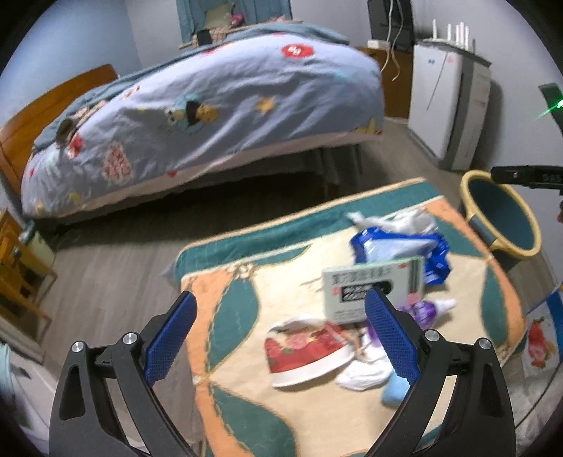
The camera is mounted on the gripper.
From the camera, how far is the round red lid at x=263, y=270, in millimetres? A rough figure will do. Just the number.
Not in frame.
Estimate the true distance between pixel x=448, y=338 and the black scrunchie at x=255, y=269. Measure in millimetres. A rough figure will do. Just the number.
Not visible.
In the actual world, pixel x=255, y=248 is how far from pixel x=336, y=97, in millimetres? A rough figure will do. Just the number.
351
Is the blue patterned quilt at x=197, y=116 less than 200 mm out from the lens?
No.
